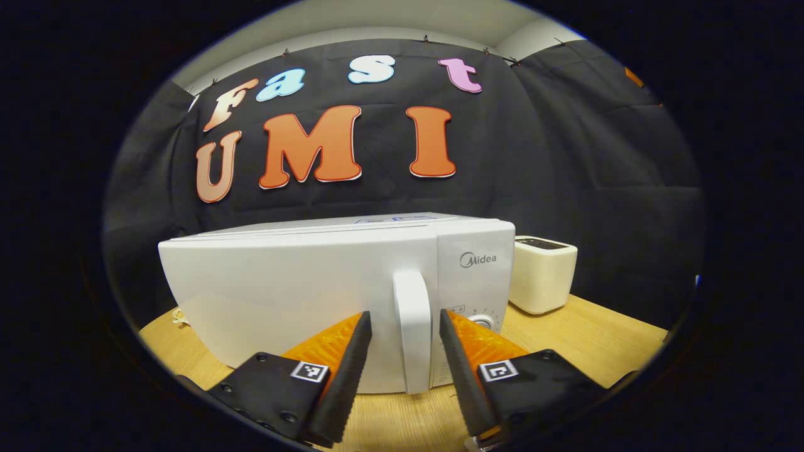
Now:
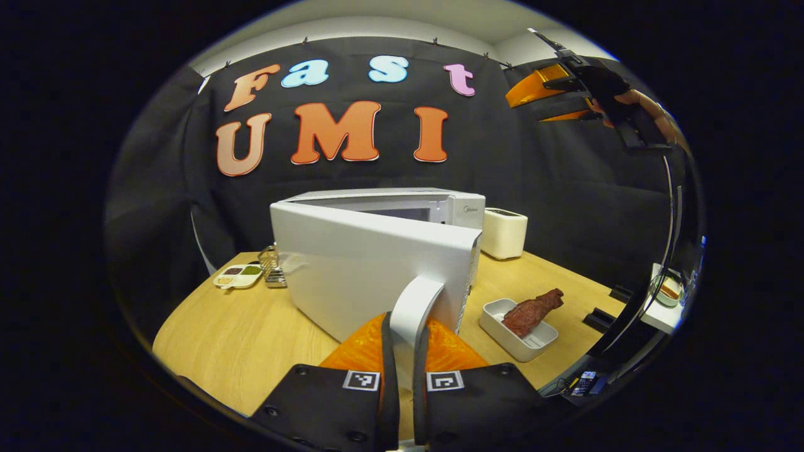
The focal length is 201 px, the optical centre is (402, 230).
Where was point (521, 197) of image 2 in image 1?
[556, 217]
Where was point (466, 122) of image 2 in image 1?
[475, 123]
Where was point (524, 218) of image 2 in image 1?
[572, 250]
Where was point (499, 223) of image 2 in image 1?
[536, 261]
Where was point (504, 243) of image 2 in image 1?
[543, 289]
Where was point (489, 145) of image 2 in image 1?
[509, 151]
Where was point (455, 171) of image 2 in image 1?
[467, 188]
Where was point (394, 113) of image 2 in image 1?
[380, 117]
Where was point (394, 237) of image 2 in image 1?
moved
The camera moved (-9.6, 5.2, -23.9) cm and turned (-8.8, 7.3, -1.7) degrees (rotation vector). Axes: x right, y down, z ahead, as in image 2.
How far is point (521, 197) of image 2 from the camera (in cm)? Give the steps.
In image 1: (556, 217)
Lens distortion: too large to triangulate
Estimated depth ≈ 100.9 cm
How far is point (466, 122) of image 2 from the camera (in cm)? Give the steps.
In image 1: (475, 123)
Lens distortion: too large to triangulate
Estimated depth ≈ 83.9 cm
